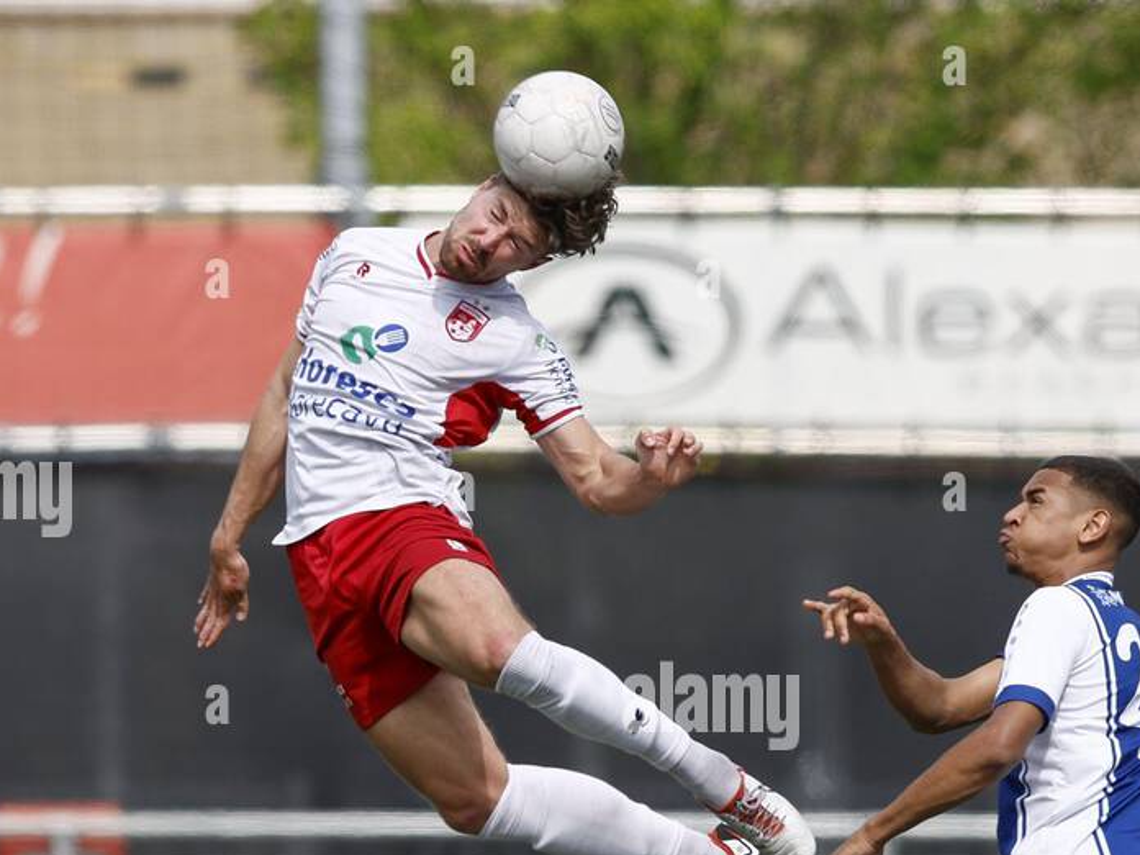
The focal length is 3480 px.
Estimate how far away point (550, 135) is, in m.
7.01
